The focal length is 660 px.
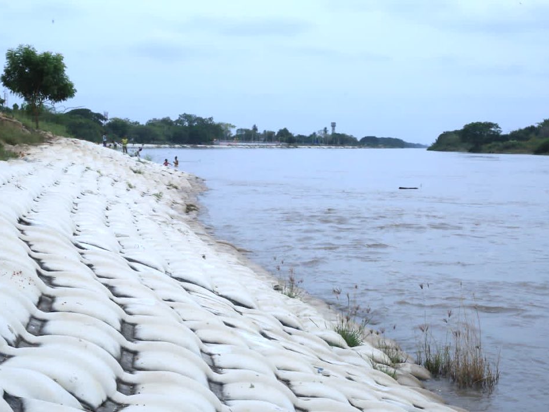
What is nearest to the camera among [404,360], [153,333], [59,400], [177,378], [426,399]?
[59,400]

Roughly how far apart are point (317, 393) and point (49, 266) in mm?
1968

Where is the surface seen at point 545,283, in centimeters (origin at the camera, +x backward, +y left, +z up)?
(-932, -384, -110)

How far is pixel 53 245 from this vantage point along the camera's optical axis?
496 cm

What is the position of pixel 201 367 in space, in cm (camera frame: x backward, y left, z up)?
(-362, 40, -89)

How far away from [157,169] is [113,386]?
24.4 meters

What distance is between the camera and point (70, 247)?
16.9 feet

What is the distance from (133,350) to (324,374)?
1397 millimetres

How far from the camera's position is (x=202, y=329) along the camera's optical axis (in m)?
4.34

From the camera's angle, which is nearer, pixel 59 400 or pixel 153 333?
pixel 59 400

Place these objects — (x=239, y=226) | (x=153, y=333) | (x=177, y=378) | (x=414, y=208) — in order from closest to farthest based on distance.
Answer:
(x=177, y=378)
(x=153, y=333)
(x=239, y=226)
(x=414, y=208)

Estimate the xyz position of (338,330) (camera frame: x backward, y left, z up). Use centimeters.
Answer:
(-606, -59, -115)

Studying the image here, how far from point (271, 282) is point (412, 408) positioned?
4.15 meters

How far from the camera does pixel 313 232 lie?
14.5 m

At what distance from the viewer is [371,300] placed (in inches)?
324

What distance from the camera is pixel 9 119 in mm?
21981

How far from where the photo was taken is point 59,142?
73.1 ft

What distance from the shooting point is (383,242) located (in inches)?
515

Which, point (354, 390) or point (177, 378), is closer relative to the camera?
point (177, 378)

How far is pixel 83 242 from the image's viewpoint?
5885 millimetres

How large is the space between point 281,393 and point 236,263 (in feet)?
18.4

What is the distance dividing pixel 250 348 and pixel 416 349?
8.32ft

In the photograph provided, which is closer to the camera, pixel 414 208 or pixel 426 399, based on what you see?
pixel 426 399
